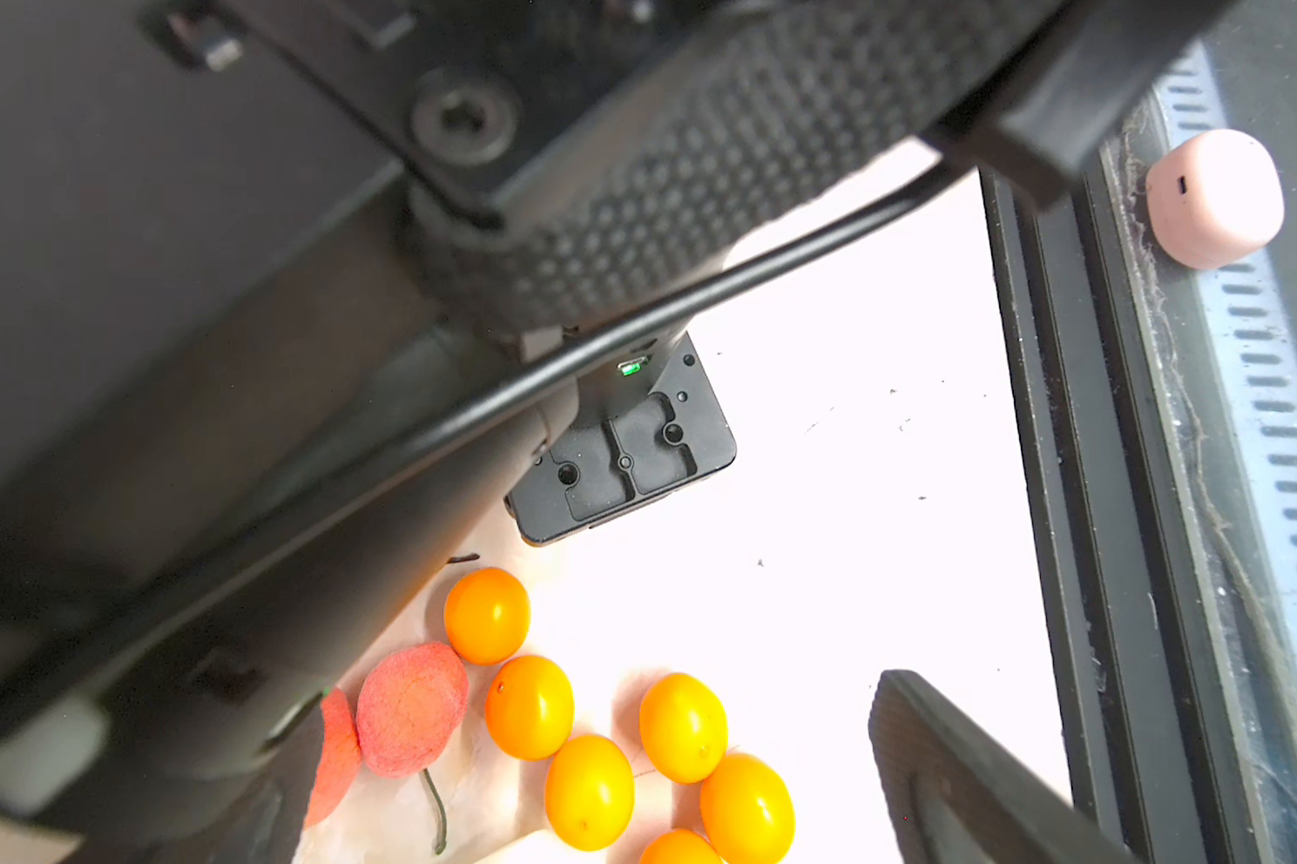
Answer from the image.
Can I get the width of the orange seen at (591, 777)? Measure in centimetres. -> 3.1 centimetres
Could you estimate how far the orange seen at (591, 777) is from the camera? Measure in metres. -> 0.204 metres
